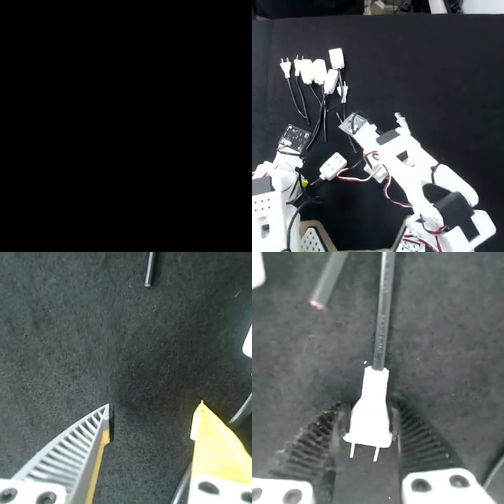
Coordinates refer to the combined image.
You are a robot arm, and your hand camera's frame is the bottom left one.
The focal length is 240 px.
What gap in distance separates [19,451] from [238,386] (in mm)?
133

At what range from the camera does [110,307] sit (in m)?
0.122

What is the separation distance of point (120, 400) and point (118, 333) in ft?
0.119

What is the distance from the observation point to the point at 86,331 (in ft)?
0.417

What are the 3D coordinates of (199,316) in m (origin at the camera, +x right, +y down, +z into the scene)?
(0.035, -0.030, 0.115)

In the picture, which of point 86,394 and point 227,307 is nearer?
point 227,307

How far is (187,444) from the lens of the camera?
12.8 centimetres

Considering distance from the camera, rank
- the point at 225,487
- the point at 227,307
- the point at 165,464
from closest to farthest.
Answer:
the point at 225,487, the point at 227,307, the point at 165,464

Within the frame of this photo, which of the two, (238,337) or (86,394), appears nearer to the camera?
(238,337)

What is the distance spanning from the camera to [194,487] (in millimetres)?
74

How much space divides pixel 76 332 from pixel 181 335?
0.181ft

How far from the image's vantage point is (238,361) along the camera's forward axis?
0.115m

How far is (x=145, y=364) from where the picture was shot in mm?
124

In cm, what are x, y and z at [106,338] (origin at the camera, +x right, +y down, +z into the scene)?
(-1.0, -2.1, 12.6)

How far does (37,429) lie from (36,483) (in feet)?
0.255

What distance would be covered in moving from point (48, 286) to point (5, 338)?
39 millimetres

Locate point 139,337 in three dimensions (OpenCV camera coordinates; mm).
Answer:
(7, -21, 122)

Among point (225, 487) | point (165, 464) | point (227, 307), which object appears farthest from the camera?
point (165, 464)

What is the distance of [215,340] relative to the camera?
0.378 feet

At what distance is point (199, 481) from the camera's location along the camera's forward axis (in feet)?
0.247

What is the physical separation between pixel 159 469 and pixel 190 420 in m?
0.034

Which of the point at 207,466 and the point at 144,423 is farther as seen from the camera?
the point at 144,423

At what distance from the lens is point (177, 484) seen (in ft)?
0.438
